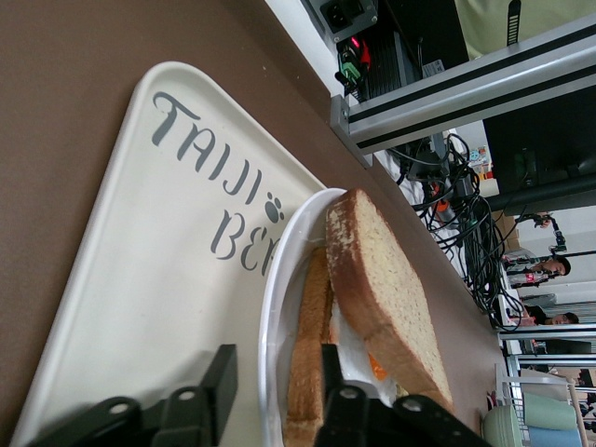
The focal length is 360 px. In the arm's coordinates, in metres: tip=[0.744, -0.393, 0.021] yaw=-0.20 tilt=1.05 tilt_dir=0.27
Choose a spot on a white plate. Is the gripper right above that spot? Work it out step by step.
White plate: at (303, 235)
Going straight down, the gripper lands at: (242, 363)
Gap right in the image ≈ 0.020 m
Gap up in the image ≈ 0.066 m
Image right, in the arm's axes = (cos(yaw), sin(yaw)) = (cos(-0.20), sin(-0.20)) = (0.980, -0.199)
Image up, in the arm's axes = (-sin(yaw), cos(yaw)) = (0.199, 0.980)
Move = gap right · image right + gap up · image up = 0.020 · (0.980, -0.199) + 0.066 · (0.199, 0.980) = (0.033, 0.061) m
New position = tip + move = (0.744, -0.393) + (0.033, 0.061) = (0.777, -0.332) m
Length of the move = √(0.033² + 0.061²) = 0.069 m
Lined up (within 0.02 m)? 0.069 ≥ 0.02, so no
